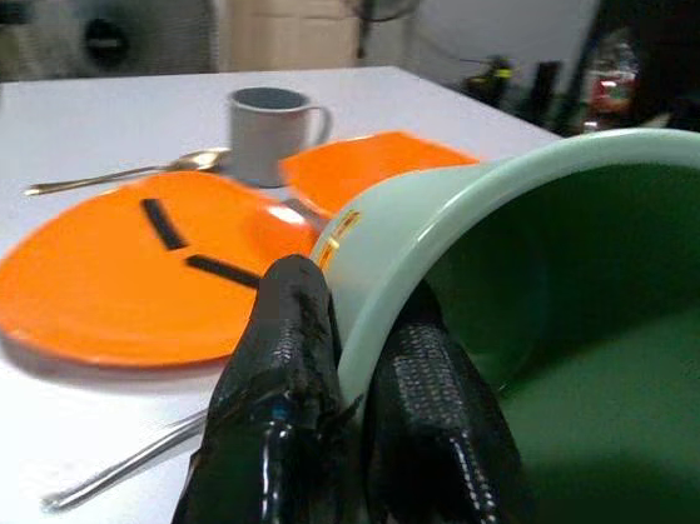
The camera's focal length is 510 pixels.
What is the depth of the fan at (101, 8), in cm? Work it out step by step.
Physical span ~ 36.2 cm
Opposite edges: (28, 8), (211, 8)
Span in pixels = 211 - 28 = 183 px
Depth = focal length * physical span / span in pixels = 510 * 36.2 / 183 = 100.9 cm
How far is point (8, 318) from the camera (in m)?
0.293
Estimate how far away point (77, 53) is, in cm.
100.0
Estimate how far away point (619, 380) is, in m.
0.123
